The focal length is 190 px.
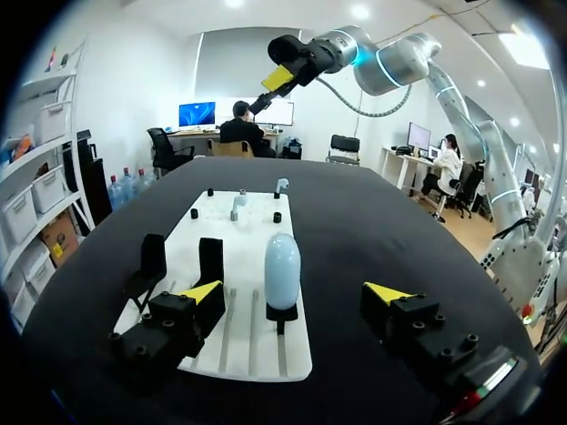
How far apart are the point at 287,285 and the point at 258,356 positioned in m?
0.058

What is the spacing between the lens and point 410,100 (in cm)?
214.9

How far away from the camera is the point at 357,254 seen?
0.219 meters

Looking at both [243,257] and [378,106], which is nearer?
[243,257]

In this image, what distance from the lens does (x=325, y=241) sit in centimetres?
24.0

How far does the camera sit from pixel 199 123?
244.9 centimetres

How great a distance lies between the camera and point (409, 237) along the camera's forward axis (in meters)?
0.259

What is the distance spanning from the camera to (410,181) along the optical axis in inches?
106.40

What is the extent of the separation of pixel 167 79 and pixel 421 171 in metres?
4.326

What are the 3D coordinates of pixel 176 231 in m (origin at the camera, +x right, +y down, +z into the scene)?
(-0.141, 0.025, 0.224)

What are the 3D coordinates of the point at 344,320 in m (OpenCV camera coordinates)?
(0.050, 0.091, 0.137)

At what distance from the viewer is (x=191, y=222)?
246 mm

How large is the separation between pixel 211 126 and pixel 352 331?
9.649 ft

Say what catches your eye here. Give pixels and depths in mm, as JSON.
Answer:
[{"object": "case", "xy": [281, 267], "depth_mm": 110}]

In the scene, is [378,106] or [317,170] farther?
[378,106]

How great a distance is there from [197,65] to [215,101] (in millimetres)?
772

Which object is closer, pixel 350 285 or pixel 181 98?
pixel 350 285

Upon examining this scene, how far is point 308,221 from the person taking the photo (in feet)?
0.929
